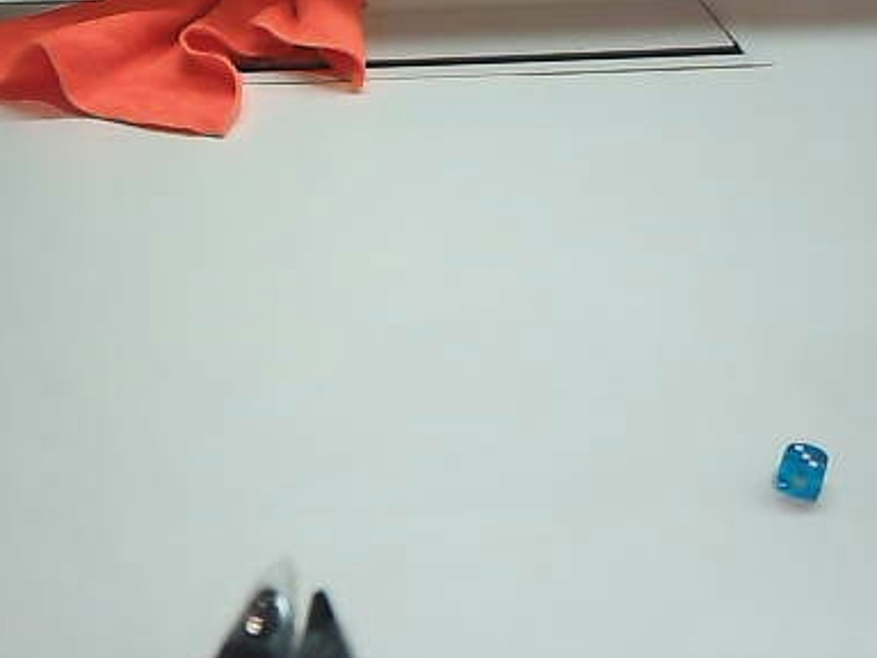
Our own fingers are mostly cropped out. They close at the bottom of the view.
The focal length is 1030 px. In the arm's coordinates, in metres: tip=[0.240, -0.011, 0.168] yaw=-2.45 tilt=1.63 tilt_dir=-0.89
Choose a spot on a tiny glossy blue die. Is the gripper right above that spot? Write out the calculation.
Tiny glossy blue die: at (805, 460)
Spot straight below the gripper: below the image
Gap right in the image ≈ 0.118 m
Gap up in the image ≈ 0.167 m
Image right, in the arm's axes = (cos(yaw), sin(yaw)) = (cos(-2.45), sin(-2.45)) = (-0.770, -0.638)
Image up, in the arm's axes = (-sin(yaw), cos(yaw)) = (0.638, -0.770)
Move = gap right × image right + gap up × image up = 0.118 × (-0.770, -0.638) + 0.167 × (0.638, -0.770) = (0.016, -0.204) m
Target = tip + move = (0.240, -0.011) + (0.016, -0.204) = (0.256, -0.215) m
Length of the move = √(0.016² + (-0.204)²) = 0.205 m
Lined up (within 0.02 m)? 0.205 ≥ 0.02, so no
